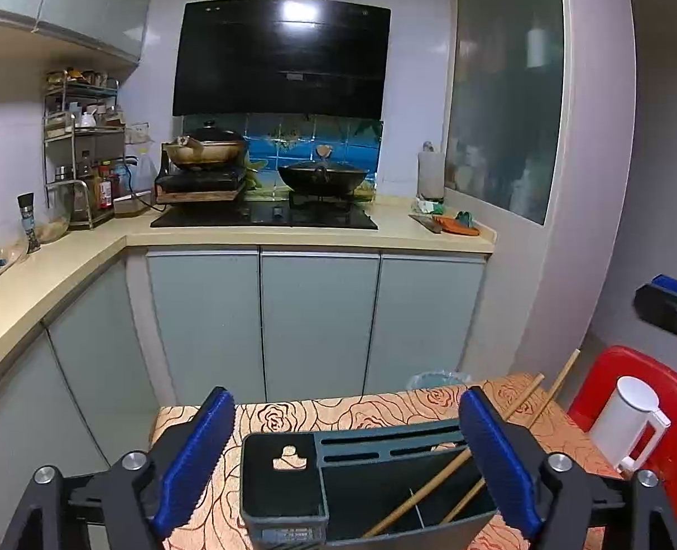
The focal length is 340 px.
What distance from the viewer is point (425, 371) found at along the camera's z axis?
124.8 cm

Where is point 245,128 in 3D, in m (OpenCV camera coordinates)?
(-0.396, -0.637, 1.348)

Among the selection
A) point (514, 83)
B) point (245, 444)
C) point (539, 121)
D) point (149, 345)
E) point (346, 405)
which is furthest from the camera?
point (149, 345)

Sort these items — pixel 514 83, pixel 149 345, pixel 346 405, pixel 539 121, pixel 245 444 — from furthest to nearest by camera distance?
1. pixel 149 345
2. pixel 514 83
3. pixel 539 121
4. pixel 346 405
5. pixel 245 444

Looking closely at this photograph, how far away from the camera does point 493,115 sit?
1.06 meters

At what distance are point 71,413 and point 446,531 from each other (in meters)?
0.81

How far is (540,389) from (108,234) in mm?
1209

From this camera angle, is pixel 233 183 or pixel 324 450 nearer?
pixel 324 450

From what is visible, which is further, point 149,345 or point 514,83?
point 149,345

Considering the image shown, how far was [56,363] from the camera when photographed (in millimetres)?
545

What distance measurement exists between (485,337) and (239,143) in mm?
1082

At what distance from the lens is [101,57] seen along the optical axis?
86.5cm

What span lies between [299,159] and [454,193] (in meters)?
0.67

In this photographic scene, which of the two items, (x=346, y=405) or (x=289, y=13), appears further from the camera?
(x=289, y=13)

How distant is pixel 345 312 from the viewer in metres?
1.11

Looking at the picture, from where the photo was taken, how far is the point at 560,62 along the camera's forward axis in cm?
66.1

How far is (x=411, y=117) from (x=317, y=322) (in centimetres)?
100.4

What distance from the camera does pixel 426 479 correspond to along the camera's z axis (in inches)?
9.35

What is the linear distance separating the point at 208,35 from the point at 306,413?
139.4cm

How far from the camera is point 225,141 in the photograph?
1.06 m

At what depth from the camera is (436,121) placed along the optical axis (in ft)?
4.71

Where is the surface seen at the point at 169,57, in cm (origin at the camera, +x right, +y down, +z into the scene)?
(-73.9, -97.7, 116.3)

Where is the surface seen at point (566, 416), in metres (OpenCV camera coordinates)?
(0.396, 0.237, 0.463)
